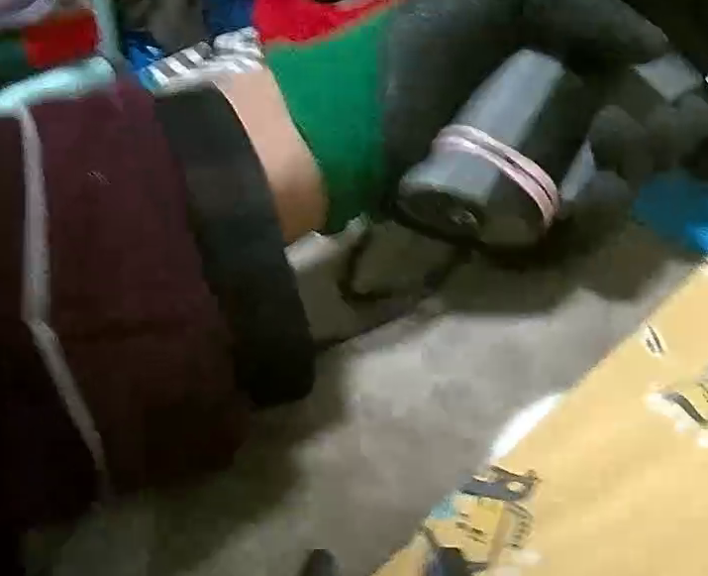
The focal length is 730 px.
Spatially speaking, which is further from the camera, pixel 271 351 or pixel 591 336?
pixel 591 336

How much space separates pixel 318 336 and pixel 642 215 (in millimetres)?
147

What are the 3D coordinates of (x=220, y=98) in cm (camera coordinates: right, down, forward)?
(-4.2, -6.1, 22.9)

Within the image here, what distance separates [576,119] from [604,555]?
142 millimetres

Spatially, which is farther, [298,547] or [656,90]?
[656,90]

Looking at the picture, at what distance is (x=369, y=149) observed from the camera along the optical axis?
236 millimetres

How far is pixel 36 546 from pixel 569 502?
154mm

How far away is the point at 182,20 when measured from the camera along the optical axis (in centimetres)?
122.1

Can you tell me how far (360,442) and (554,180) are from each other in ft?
0.332

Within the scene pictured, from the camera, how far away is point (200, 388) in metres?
0.177

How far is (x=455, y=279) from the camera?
0.282 metres

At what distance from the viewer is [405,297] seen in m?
0.277

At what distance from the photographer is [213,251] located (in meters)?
0.194

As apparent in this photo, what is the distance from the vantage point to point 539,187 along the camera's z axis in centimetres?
22.4

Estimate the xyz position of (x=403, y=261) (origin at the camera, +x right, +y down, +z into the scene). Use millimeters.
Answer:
(20, -11, 301)

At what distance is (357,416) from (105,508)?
0.271ft

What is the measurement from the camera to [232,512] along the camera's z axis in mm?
199

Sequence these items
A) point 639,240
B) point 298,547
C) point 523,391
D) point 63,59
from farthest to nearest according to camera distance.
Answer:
point 63,59 > point 639,240 > point 523,391 > point 298,547

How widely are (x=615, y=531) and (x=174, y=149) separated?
6.07 inches

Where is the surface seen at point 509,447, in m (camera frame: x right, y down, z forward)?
(0.042, 0.042, 0.193)

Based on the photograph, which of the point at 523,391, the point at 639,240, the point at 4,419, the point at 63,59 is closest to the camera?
the point at 4,419

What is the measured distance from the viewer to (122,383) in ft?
0.552

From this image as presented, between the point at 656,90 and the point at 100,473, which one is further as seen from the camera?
the point at 656,90
